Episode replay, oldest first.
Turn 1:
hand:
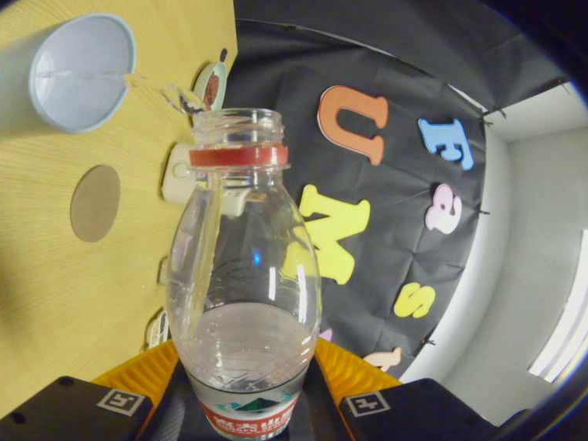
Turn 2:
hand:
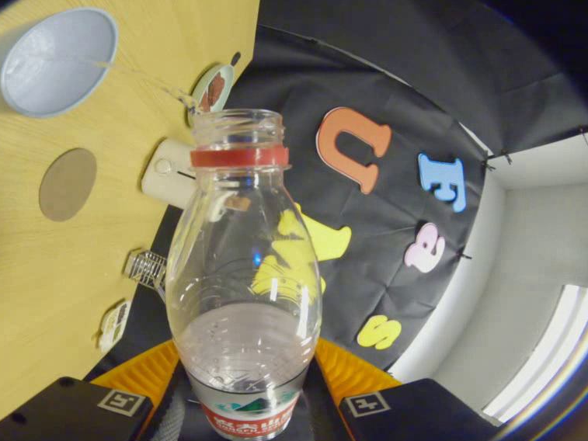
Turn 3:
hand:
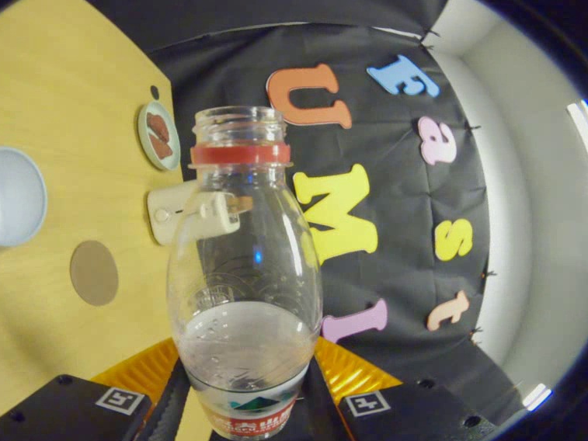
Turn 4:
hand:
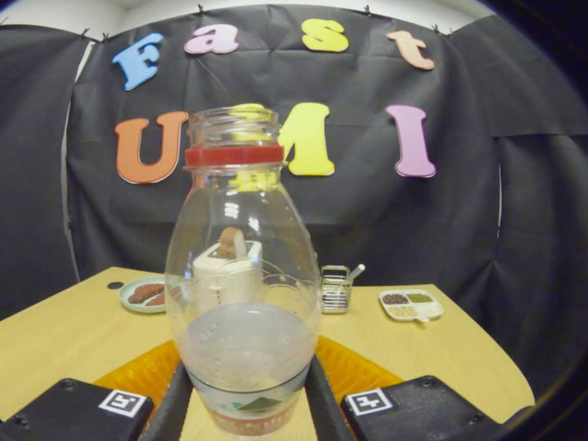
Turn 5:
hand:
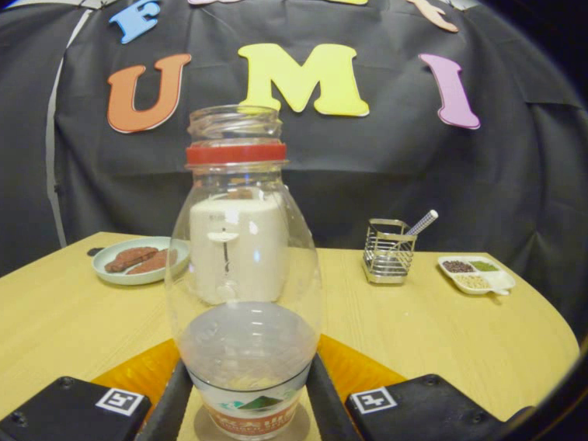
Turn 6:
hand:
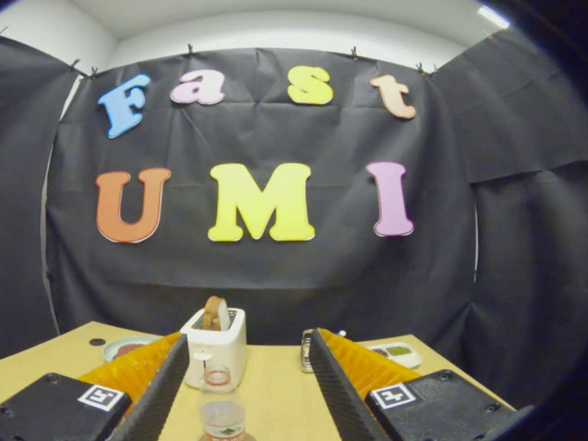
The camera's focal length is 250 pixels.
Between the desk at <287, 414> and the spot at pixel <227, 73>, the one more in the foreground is the desk at <287, 414>.
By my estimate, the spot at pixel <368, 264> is 0.811 m from the camera.
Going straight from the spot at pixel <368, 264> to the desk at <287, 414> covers 0.585 m.
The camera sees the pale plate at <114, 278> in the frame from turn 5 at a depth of 0.332 m.
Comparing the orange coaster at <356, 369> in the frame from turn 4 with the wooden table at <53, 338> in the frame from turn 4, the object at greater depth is the wooden table.
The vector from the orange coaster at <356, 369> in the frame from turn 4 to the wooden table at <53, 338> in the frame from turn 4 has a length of 0.598 m.
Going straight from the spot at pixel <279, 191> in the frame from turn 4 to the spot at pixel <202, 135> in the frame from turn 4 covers 0.035 m.
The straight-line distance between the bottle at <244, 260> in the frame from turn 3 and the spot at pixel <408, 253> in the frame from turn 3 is 1.037 m.
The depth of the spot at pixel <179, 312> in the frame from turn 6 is 0.727 m.
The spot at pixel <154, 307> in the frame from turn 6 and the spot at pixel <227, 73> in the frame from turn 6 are 1.173 m apart.
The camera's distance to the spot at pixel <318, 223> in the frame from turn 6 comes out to 0.832 m.
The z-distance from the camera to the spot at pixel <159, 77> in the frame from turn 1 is 0.303 m.
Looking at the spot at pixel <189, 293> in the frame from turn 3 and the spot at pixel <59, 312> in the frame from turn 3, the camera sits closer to the spot at pixel <189, 293> in the frame from turn 3.
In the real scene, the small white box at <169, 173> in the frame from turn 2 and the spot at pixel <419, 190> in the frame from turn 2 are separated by 1.045 m, point to point.
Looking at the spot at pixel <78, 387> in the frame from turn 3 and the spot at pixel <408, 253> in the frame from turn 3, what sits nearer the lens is the spot at pixel <78, 387> in the frame from turn 3.
